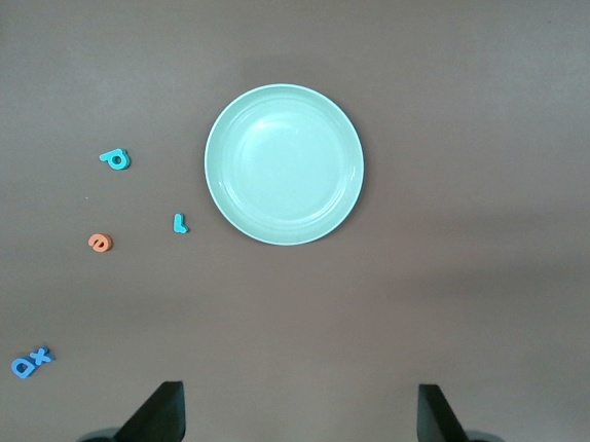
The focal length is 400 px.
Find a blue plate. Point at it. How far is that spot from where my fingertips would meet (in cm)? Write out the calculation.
Where the fingertips would meet: pixel (305, 393), depth ≈ 16.4 cm
Blue plate: pixel (284, 154), depth ≈ 51.4 cm
Forward = object depth − fingertip depth = 51.4 − 16.4 = 35.0 cm
Right of the fingertips ≈ -5.0 cm
Down from the fingertips ≈ -18.1 cm
Distance = √(forward² + right² + down²) = √(35.0² + (-5.0)² + (-18.1)²) = 39.7 cm
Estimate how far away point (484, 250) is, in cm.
55.4
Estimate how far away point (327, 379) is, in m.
0.610
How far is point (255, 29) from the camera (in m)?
0.477
